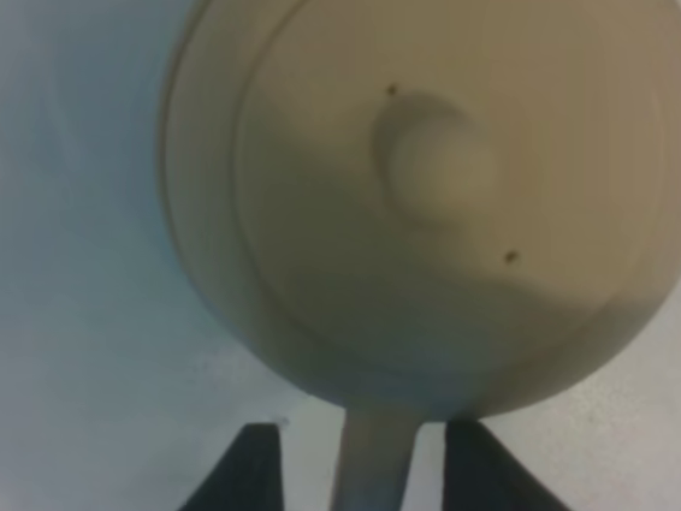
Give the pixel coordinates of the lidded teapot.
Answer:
[437, 183]

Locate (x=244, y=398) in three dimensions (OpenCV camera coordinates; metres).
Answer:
(-0.022, 0.033, 0.169)

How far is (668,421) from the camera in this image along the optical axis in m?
0.181

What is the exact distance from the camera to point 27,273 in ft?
0.537

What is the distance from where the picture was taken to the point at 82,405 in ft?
0.559

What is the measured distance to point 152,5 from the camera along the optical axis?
0.148m

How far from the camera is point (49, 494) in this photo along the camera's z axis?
17.5cm

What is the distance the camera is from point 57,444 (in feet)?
0.566

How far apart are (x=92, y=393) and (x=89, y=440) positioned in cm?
1.2

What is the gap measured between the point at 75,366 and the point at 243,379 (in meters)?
0.038

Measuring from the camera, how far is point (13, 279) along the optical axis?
16.4 cm

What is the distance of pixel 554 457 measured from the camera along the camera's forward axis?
18.3 centimetres

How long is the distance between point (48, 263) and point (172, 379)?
0.038 meters

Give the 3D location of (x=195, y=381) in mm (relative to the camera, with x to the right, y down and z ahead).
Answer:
(-33, 29, 169)
